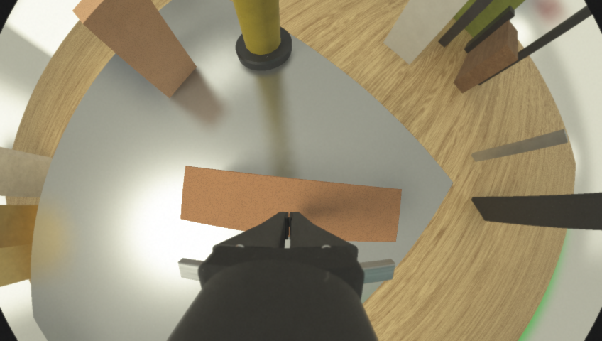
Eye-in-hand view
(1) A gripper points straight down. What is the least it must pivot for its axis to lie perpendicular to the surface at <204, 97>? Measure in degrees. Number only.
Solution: 0
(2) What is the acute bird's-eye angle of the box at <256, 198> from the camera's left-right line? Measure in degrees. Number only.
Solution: 6
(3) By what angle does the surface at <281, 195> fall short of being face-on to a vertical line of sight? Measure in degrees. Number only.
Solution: 0
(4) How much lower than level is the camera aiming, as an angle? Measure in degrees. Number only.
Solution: 84
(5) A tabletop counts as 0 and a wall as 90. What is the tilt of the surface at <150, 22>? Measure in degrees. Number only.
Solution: 90
